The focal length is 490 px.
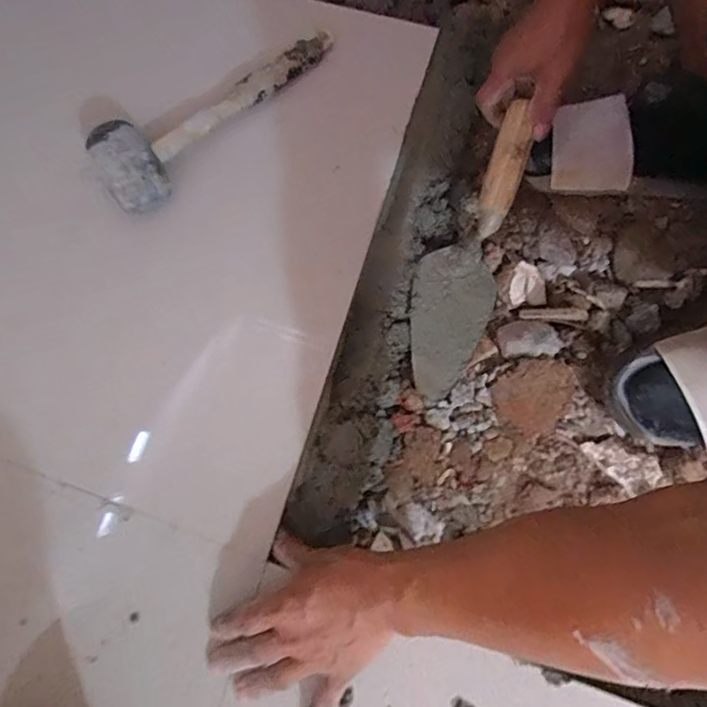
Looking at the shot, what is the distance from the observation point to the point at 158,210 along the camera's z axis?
486mm

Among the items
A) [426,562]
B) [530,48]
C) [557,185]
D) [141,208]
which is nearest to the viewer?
[426,562]

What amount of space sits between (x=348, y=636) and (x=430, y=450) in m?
0.176

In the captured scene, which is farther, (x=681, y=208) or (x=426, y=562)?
(x=681, y=208)

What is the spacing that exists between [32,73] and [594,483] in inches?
32.11

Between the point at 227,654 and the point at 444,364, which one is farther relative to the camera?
the point at 444,364

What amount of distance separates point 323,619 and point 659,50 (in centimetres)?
69.7

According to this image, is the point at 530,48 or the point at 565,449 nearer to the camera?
the point at 530,48

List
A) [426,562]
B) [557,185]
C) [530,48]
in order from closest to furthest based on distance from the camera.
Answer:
[426,562] → [530,48] → [557,185]

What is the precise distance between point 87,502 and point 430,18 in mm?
652

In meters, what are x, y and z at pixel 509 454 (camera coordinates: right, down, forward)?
(0.149, 0.094, 0.512)

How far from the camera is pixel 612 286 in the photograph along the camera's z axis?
0.532 metres

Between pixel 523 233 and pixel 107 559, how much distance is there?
20.04 inches

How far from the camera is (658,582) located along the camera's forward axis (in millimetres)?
220

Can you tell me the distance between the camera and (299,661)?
0.392m

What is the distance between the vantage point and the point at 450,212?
0.527 m

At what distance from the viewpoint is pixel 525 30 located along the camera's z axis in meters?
0.405

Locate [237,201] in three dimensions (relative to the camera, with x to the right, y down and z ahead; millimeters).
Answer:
(-124, -163, 503)

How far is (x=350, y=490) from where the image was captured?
0.461 meters

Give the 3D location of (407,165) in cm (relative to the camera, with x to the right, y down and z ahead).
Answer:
(5.8, -20.6, 51.8)

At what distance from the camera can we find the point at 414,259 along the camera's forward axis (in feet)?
1.672

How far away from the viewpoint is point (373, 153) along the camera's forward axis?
0.515 meters

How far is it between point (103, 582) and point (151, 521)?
5.9 centimetres
